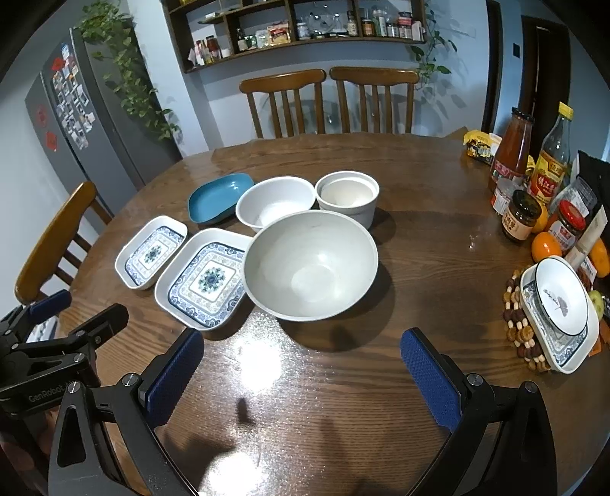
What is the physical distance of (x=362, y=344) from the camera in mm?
231

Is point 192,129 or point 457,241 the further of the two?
point 192,129

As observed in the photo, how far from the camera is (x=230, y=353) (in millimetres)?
244

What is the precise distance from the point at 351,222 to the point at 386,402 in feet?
0.642

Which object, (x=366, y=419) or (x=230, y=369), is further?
(x=230, y=369)

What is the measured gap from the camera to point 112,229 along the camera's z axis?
476mm

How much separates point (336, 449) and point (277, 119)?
1.301 meters

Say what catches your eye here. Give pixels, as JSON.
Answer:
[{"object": "wall shelf", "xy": [292, 25]}, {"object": "trailing plant", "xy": [126, 76]}]

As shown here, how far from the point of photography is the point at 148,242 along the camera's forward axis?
0.392 metres

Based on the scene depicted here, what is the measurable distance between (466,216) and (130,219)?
0.733 m

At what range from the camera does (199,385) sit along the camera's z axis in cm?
22.2

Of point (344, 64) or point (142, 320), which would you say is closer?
point (142, 320)

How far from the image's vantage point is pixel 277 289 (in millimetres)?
268

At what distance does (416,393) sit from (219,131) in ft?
5.532

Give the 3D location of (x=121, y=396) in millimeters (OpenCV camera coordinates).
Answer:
(-61, 46, 52)

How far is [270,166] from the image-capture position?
0.486 m

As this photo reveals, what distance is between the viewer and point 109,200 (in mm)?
1103

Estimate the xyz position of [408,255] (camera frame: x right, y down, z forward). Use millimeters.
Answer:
(140, -8, 291)
